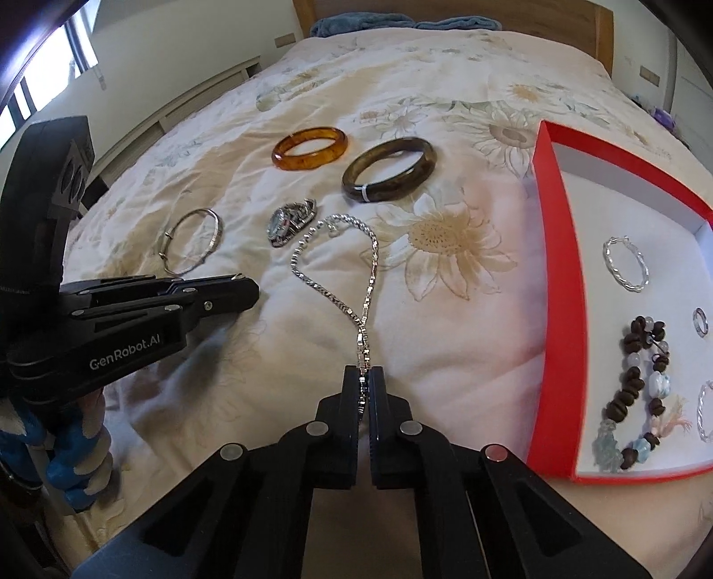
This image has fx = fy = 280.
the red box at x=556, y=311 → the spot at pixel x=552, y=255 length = 3.1 centimetres
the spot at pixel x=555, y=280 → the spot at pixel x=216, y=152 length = 31.9 centimetres
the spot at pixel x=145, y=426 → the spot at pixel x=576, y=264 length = 22.7 centimetres
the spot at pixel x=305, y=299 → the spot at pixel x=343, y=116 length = 25.2 centimetres
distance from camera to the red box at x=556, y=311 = 9.1 centimetres
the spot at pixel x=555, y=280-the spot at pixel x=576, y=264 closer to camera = the spot at pixel x=576, y=264
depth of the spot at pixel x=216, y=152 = 23.5 centimetres
